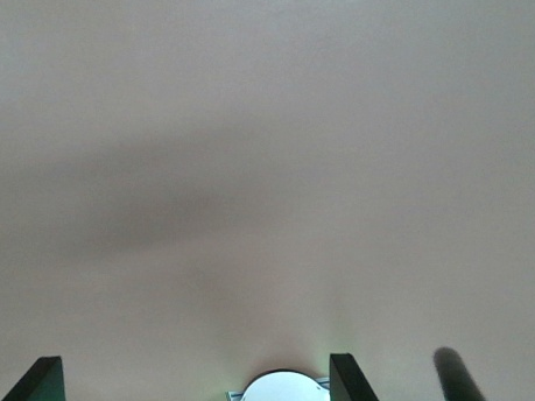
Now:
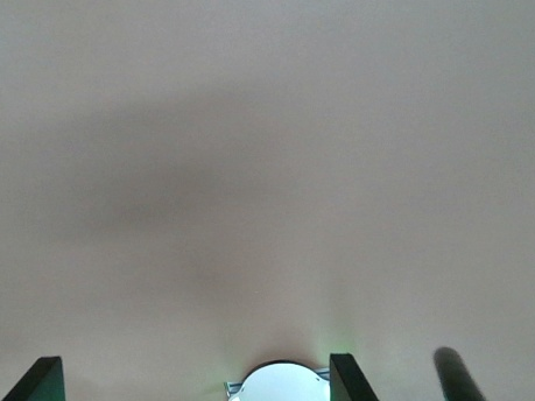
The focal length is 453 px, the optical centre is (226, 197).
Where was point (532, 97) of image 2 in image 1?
[517, 109]
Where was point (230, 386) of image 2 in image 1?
[231, 396]
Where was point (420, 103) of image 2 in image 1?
[411, 115]
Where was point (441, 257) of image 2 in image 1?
[436, 264]
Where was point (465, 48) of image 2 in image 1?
[452, 63]
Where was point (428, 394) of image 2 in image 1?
out of view
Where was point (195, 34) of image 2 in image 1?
[198, 51]
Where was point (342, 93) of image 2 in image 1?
[336, 106]
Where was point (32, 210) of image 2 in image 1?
[41, 219]
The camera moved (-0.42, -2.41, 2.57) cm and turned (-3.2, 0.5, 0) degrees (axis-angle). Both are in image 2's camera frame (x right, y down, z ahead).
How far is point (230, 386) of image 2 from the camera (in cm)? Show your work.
Match in image 1: (231, 396)
Lens distortion: small
Corrected for the turn = (231, 396) rotated by (3.2, -0.5, 0) degrees = (227, 366)
Parallax in y = 366 - 386 = -20 px
Pixels from centre = 366 - 197 = 169 px
Depth = (focal length * move down - pixels from centre * move ahead) / parallax = (453 * (-2.41) - 169 * 2.57) / (-20) = (-1091.73 - 434.33) / (-20) = -1526.06 / (-20) = 76.3 cm
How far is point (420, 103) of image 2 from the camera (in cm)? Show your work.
Match in image 1: (411, 115)
Lens distortion: small
Corrected for the turn = (411, 115) rotated by (3.2, -0.5, 0) degrees = (409, 89)
Parallax in y = 89 - 103 = -14 px
Pixels from centre = 89 - 197 = -108 px
Depth = (focal length * move down - pixels from centre * move ahead) / parallax = (453 * (-2.41) - (-108) * 2.57) / (-14) = (-1091.73 - (-277.56)) / (-14) = -814.17 / (-14) = 58.2 cm
